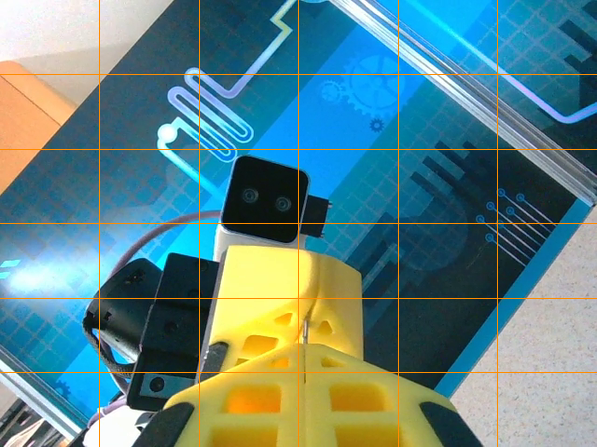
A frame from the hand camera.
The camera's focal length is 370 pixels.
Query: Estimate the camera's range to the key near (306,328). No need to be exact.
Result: Roughly 10cm.
